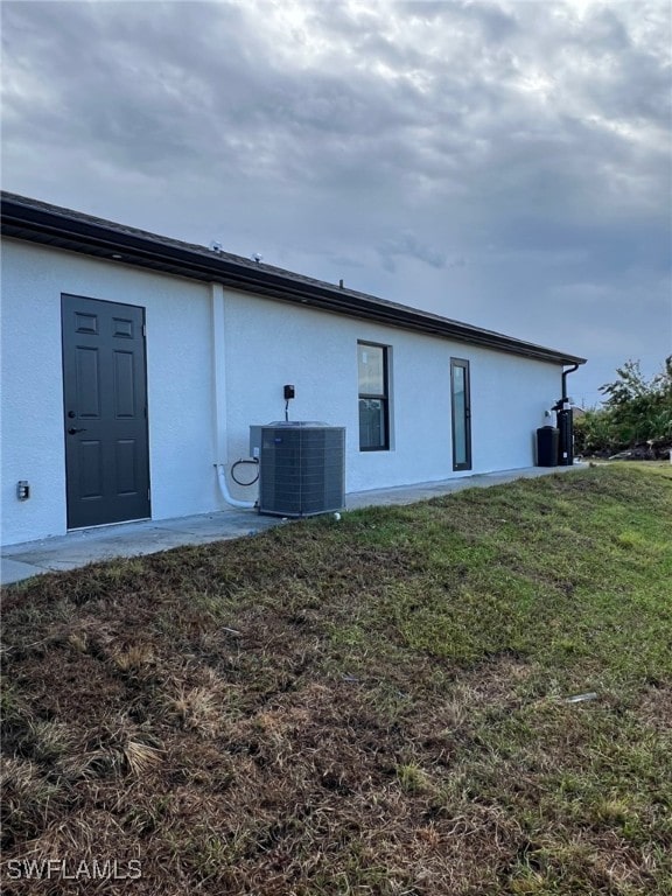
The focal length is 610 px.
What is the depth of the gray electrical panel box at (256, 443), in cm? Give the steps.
Edge pixels: (256, 424), (254, 461)
Real span ≈ 36.6 cm
Span in pixels = sqrt((256 - 254)^2 + (461 - 424)^2) = 37 px
Distance = focal length * real span / span in pixels = 610 * 36.6 / 37 = 603.4 cm
